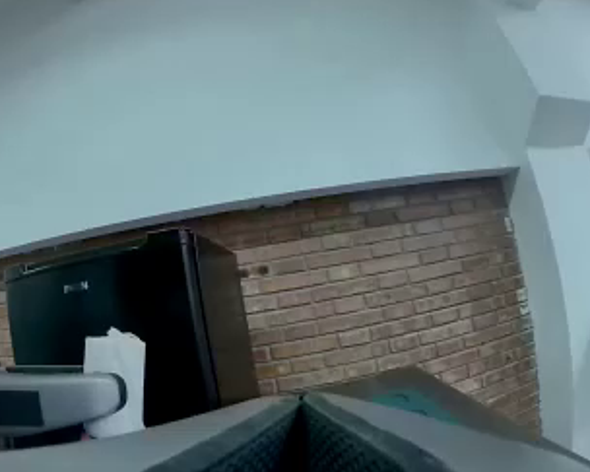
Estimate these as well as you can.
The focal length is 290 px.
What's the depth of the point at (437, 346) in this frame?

99.2 centimeters

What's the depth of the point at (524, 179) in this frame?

98.7 centimeters

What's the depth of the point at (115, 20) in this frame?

111.8 centimeters

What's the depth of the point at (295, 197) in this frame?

100.4 centimeters

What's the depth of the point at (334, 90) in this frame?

104.2 centimeters

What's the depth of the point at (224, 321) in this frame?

56.9 centimeters

